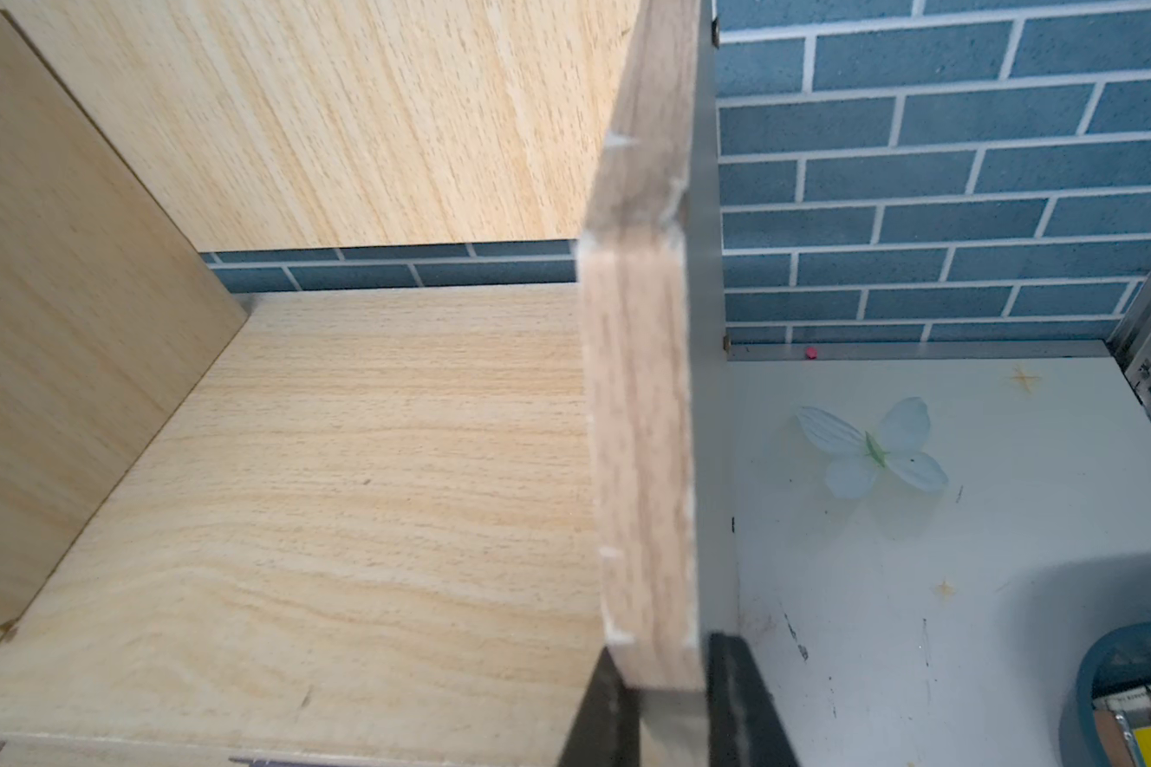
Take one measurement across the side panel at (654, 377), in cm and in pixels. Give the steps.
True size: about 9.1 cm
Opposite edges: (638, 15), (668, 690)
Size in the image = sqrt((668 - 638)^2 + (690 - 15)^2) = 676 px
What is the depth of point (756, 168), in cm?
44.0
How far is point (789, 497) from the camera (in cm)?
44.3
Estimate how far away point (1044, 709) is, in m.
0.34
